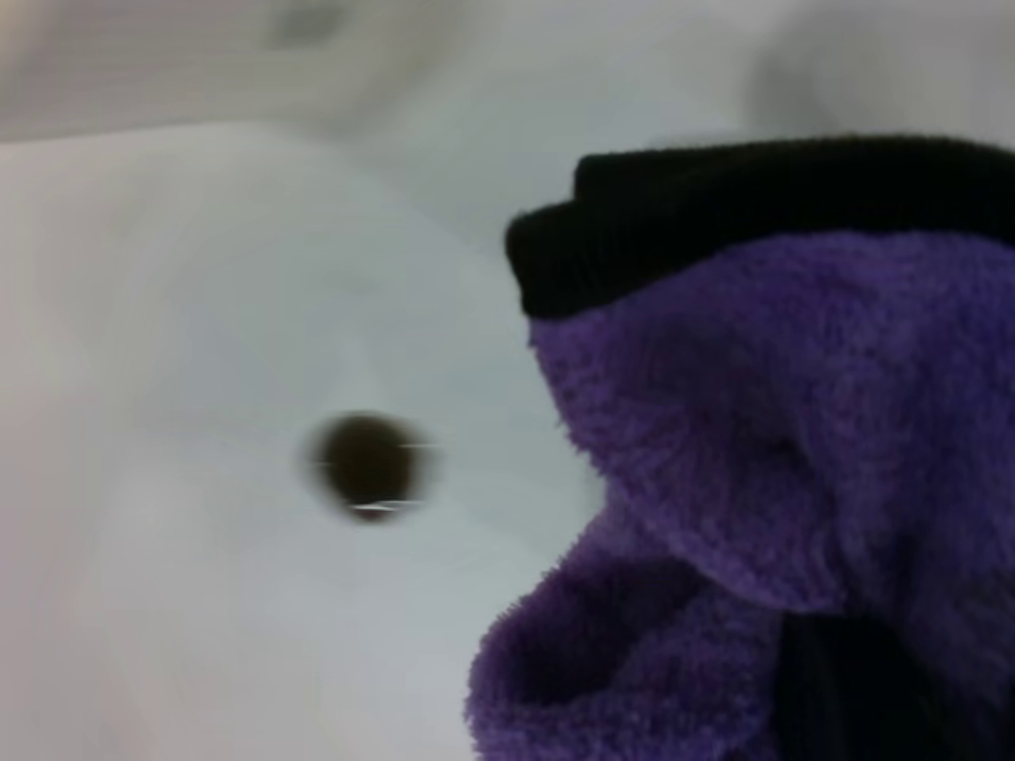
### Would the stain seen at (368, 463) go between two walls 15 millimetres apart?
No

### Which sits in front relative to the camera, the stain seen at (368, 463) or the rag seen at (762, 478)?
The rag

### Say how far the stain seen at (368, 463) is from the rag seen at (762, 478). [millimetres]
Around 126 millimetres

